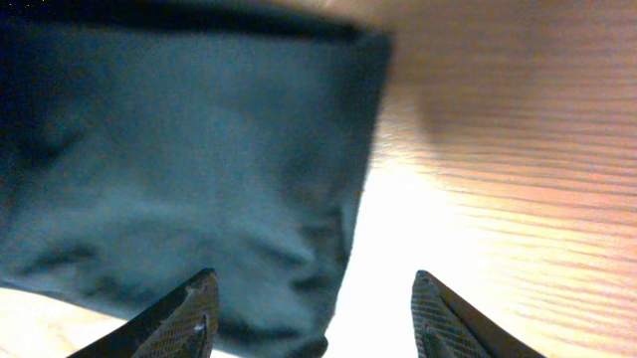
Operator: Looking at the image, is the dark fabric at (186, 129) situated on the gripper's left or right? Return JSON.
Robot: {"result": "left"}
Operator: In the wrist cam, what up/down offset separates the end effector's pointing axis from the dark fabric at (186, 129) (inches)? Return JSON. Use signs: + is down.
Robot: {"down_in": -1.1}
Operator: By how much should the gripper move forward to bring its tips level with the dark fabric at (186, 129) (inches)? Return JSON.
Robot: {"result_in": 3.0}
